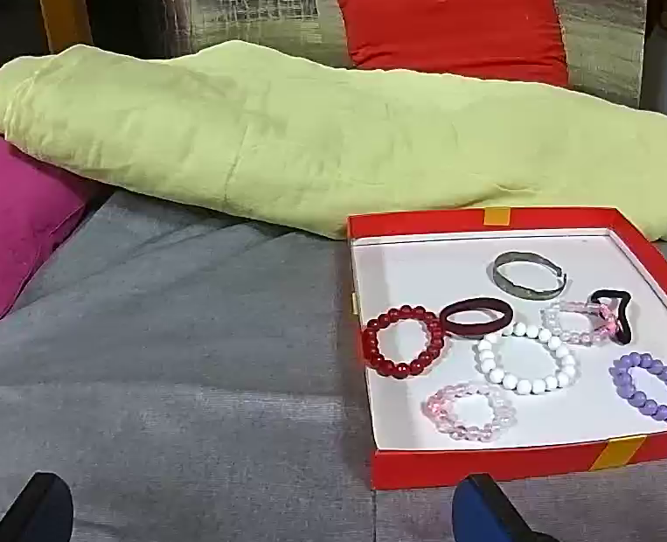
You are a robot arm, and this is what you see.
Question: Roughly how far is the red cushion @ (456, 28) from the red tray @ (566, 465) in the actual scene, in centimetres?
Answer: The distance of the red cushion @ (456, 28) from the red tray @ (566, 465) is about 84.9cm.

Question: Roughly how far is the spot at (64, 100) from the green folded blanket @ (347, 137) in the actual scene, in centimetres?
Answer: The distance of the spot at (64, 100) from the green folded blanket @ (347, 137) is about 27.6cm.

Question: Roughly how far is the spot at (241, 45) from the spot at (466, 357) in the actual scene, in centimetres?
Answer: The distance of the spot at (241, 45) from the spot at (466, 357) is about 63.5cm.

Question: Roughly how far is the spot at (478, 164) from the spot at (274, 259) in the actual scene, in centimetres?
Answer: The distance of the spot at (478, 164) from the spot at (274, 259) is about 21.6cm.

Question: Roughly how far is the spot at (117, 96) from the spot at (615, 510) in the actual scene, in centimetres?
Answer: The distance of the spot at (117, 96) from the spot at (615, 510) is about 51.5cm.

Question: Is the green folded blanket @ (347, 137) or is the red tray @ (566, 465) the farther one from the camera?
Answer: Of the two, the green folded blanket @ (347, 137) and the red tray @ (566, 465), the farther is the green folded blanket.

